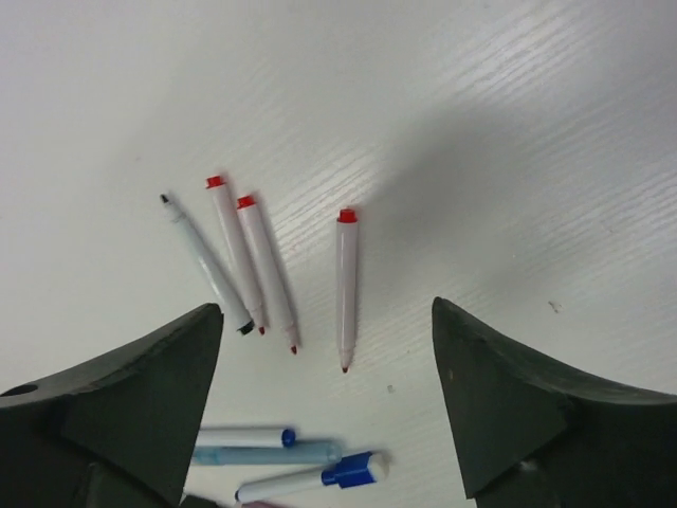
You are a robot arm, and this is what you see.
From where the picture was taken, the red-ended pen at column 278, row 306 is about 225 millimeters away.
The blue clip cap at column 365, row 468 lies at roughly 230 millimeters from the camera.
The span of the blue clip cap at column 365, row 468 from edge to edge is 15 millimeters.
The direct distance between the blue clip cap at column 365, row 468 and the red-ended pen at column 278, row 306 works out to 102 millimeters.
